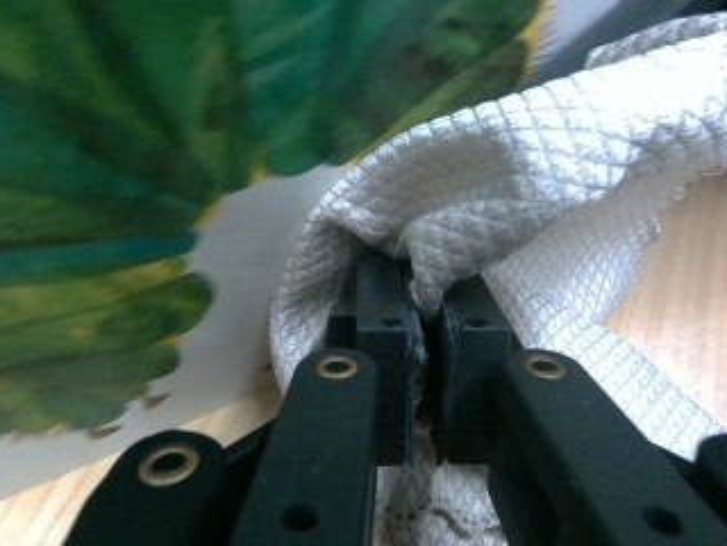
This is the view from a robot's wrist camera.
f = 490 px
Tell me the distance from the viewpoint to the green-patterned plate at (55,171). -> 0.063 m.
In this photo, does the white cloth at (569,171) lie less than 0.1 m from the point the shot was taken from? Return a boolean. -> True
